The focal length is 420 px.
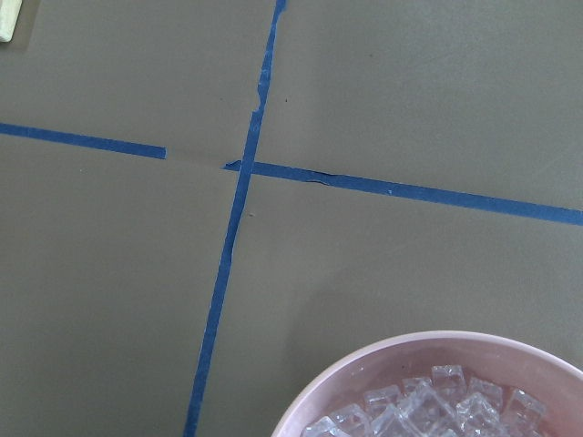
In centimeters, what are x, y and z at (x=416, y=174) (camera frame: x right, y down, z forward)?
(9.2, -3.2, 31.2)

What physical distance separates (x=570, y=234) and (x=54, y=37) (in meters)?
0.461

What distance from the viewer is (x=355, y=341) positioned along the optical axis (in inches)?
12.07

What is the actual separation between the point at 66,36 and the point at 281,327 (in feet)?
1.074

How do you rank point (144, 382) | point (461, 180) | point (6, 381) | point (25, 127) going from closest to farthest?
1. point (461, 180)
2. point (144, 382)
3. point (6, 381)
4. point (25, 127)

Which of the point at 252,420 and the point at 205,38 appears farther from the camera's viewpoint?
the point at 205,38

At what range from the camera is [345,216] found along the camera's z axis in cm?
31.9

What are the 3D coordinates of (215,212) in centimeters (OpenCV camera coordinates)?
(-6.2, -0.4, 33.9)

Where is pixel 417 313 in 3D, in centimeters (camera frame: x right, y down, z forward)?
(8.9, 6.9, 30.1)

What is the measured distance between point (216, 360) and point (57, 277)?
0.158 meters

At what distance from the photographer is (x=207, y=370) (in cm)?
32.5

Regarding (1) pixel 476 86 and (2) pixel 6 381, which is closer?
(1) pixel 476 86

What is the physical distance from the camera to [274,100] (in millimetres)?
341

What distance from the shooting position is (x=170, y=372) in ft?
1.084

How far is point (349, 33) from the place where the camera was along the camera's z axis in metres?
0.335

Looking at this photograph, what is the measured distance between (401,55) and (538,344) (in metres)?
0.230

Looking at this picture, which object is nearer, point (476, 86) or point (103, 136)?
point (476, 86)

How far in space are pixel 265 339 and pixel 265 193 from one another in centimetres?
11.2

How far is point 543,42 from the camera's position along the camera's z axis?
0.306m

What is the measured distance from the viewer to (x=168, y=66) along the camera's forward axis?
14.29 inches

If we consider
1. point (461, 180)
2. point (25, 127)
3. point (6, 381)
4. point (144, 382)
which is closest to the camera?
point (461, 180)

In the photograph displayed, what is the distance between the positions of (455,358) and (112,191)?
0.960ft

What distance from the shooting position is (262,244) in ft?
1.077
